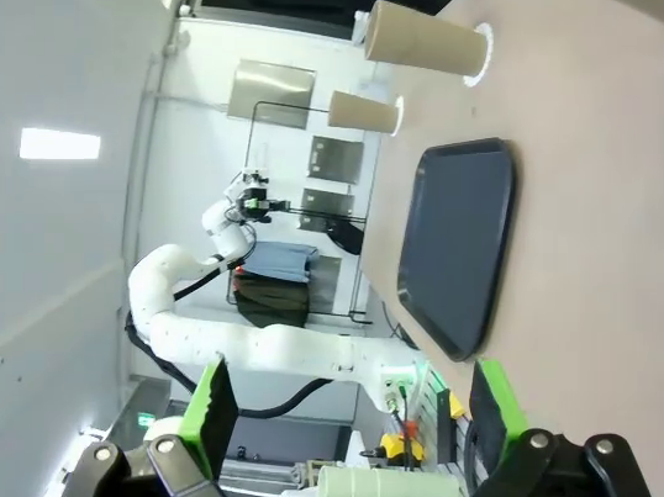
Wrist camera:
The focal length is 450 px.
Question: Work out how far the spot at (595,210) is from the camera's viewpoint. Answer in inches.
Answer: The spot at (595,210) sits about 12 inches away.

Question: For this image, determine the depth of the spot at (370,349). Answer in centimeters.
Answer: About 103 centimeters.

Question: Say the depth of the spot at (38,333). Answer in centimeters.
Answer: Its depth is about 262 centimeters.

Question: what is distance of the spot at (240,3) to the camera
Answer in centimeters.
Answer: Maybe 414 centimeters.

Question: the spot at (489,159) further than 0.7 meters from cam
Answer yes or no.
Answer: No

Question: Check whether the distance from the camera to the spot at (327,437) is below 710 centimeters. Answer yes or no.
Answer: Yes

